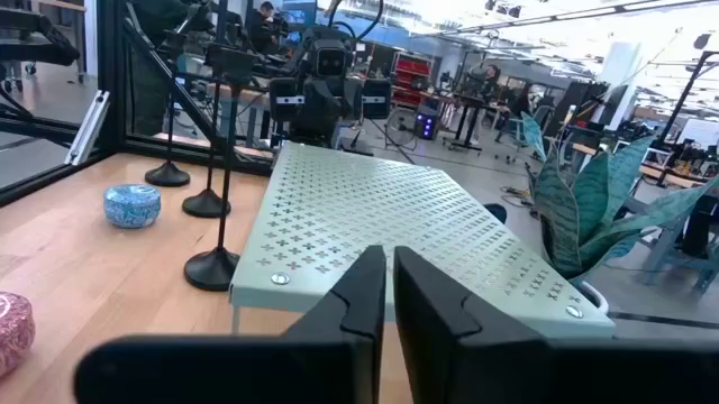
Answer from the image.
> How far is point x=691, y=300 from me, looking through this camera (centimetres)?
270.3 cm
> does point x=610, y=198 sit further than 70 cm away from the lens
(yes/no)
No
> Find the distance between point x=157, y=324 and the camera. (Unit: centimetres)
31.3 cm
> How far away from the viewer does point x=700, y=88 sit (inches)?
141.7 in
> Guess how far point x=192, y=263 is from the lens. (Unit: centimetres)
39.4 cm
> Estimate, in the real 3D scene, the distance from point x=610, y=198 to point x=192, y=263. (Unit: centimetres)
43.6 cm
